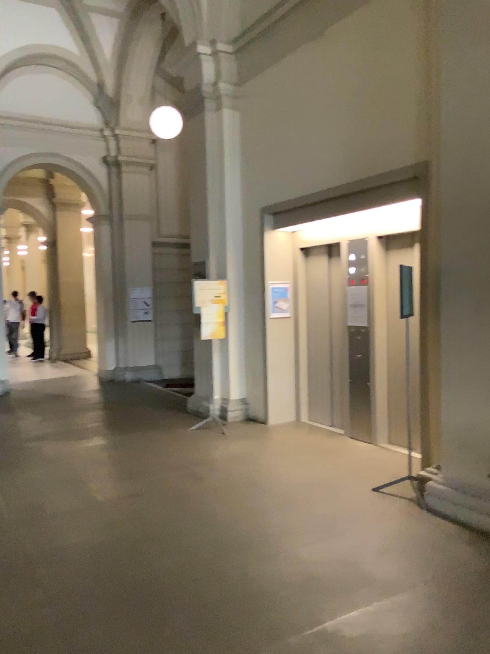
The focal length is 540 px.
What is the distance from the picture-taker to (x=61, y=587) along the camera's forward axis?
2.99 meters

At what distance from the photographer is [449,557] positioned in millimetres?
3242

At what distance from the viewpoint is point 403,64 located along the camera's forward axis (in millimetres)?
4680

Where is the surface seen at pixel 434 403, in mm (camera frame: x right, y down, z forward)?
(1438, 634, 4094)

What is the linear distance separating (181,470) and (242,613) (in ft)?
7.31

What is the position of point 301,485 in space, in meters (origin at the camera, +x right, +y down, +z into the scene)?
(0.47, 1.37, 4.48)

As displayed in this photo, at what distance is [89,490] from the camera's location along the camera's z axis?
14.6ft

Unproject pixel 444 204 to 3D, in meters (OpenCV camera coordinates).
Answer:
(1.43, -0.83, 3.87)

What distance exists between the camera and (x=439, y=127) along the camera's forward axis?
3.90 meters

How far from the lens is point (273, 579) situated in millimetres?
3025

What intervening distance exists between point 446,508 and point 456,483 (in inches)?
7.5

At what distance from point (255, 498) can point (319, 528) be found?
2.31 ft

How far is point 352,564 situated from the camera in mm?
3170

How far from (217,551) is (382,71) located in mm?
4225

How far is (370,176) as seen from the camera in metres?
4.89

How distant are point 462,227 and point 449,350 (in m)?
0.86

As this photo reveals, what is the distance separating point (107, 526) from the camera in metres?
3.76
